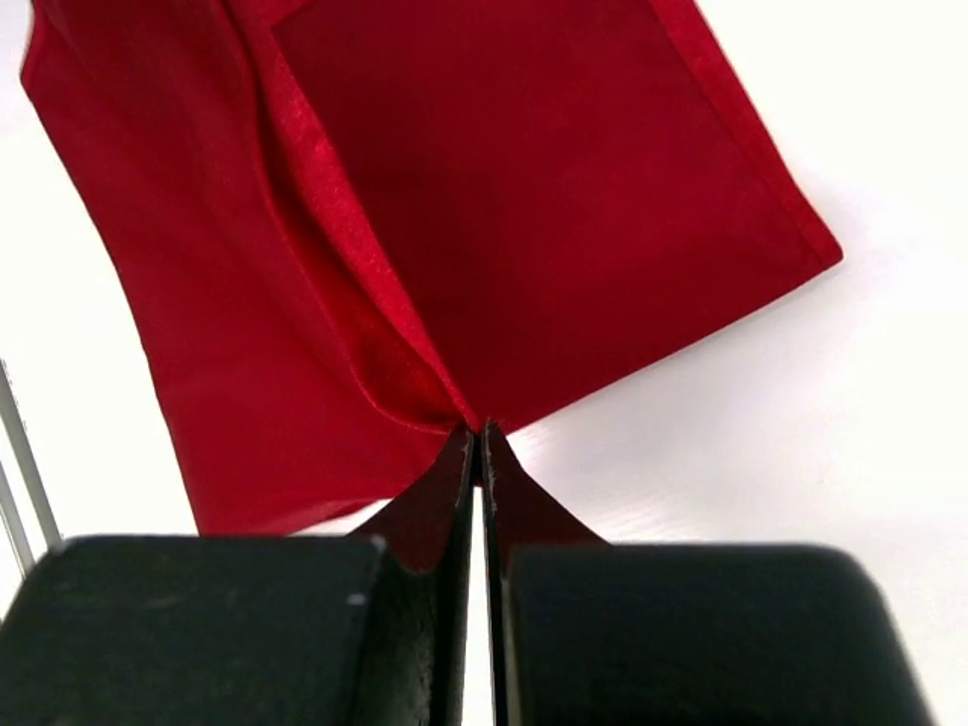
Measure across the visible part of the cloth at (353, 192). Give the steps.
Physical size ≈ 28.9 cm
Edges: (122, 284), (719, 48)
Size in the image = √((719 − 122)² + (284 − 48)²) = 642 px
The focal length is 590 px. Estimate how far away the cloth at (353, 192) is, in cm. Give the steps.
Depth = focal length × physical size ÷ size in the image = 590 × 28.9 ÷ 642 = 26.6 cm
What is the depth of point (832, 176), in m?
0.236
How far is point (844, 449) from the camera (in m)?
0.235
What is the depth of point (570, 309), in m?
0.251
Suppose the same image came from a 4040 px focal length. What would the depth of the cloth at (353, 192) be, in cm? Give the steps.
Depth = focal length × physical size ÷ size in the image = 4040 × 28.9 ÷ 642 = 181.9 cm
